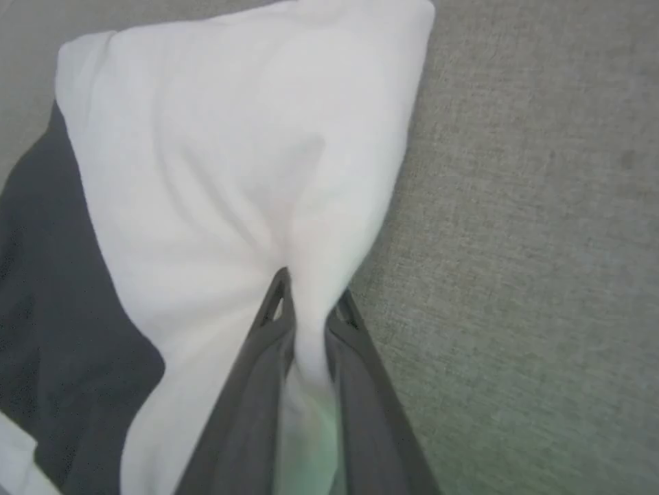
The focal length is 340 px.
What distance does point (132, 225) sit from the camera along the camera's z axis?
0.497 feet

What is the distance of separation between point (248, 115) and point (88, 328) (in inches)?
5.20

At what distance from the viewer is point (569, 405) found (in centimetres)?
9.7

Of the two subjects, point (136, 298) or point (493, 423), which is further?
point (136, 298)

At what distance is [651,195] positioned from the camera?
4.07 inches

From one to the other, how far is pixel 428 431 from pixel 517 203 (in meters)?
0.075

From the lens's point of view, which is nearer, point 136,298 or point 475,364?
point 475,364

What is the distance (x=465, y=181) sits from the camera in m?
0.119

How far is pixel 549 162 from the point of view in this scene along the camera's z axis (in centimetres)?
11.4

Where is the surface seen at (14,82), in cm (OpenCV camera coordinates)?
(-28.3, -14.9, 26.7)

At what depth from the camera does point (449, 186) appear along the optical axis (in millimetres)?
120

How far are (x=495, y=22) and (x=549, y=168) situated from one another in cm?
6.7

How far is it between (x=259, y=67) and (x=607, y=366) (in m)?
0.161

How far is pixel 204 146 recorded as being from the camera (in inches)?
5.91

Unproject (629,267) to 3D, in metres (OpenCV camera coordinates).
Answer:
(0.083, 0.006, 0.099)

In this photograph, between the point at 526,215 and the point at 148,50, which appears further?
the point at 148,50

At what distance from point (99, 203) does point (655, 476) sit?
222 mm

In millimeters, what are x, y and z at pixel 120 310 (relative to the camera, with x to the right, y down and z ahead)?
(-102, 31, 155)

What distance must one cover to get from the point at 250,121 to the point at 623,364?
0.484 feet

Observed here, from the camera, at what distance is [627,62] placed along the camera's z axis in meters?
0.118

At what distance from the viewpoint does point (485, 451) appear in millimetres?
100
